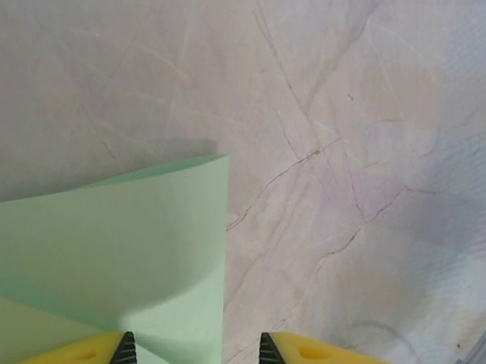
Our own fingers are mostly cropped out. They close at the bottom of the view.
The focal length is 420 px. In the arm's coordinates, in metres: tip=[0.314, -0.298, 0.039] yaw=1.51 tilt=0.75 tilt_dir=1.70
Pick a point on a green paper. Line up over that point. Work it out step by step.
Green paper: pixel (121, 252)
Where the gripper would land: (147, 317)
Gap right in the image ~ -0.006 m
Gap up in the image ~ 0.021 m
Image right, in the arm's axes = (cos(yaw), sin(yaw)) = (cos(1.51), sin(1.51)) = (0.061, 0.998)
Image up, in the arm's axes = (-sin(yaw), cos(yaw)) = (-0.998, 0.061)
Move = gap right * image right + gap up * image up = -0.006 * (0.061, 0.998) + 0.021 * (-0.998, 0.061) = (-0.021, -0.005) m
Goal = tip + move = (0.314, -0.298) + (-0.021, -0.005) = (0.293, -0.303) m
Length of the move = sqrt((-0.021)**2 + (-0.005)**2) = 0.022 m
Lined up already (within 0.02 m)? 0.022 >= 0.02, so no
